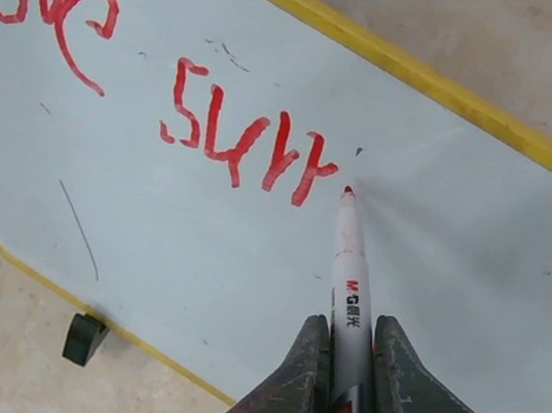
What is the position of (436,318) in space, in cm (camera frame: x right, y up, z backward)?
(5.8, -4.1, -20.9)

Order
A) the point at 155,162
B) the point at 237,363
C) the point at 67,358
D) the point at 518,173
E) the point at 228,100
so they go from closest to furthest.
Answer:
the point at 518,173 → the point at 228,100 → the point at 155,162 → the point at 237,363 → the point at 67,358

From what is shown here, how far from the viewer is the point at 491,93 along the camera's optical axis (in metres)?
0.331

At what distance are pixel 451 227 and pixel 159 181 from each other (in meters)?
0.116

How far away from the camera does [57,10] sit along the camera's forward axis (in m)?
0.216

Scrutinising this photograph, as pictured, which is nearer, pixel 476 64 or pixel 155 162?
pixel 155 162

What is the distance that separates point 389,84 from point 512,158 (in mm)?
40

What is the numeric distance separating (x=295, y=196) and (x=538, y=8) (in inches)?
8.63

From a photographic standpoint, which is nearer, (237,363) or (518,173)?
(518,173)

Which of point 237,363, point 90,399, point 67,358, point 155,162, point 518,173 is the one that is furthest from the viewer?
point 90,399

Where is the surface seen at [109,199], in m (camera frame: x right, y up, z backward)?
(-0.068, 0.002, -0.265)

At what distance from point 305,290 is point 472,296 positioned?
70 millimetres

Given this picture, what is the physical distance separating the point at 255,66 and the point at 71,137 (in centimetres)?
10.1

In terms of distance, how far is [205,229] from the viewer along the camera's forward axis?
24.6 centimetres

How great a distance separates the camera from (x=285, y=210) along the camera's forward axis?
8.53 inches

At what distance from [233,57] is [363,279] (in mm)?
82

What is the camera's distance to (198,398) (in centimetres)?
33.8

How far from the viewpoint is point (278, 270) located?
9.36 inches

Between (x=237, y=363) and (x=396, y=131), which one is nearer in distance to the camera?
(x=396, y=131)

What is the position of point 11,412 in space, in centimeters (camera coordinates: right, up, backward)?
(-14.7, -11.7, -35.7)

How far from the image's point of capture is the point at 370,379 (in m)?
0.109

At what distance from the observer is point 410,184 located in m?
0.182

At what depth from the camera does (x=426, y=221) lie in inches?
7.36
